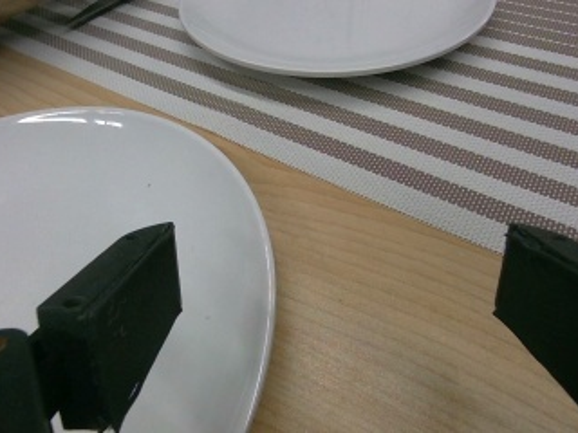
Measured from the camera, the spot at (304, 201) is 0.17 meters away.
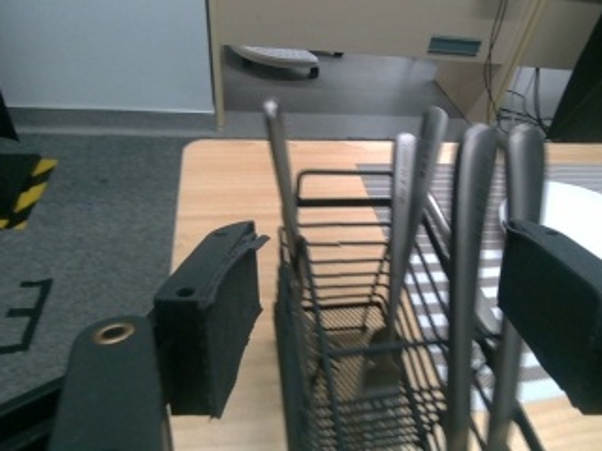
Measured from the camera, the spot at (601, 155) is 0.57 meters away.
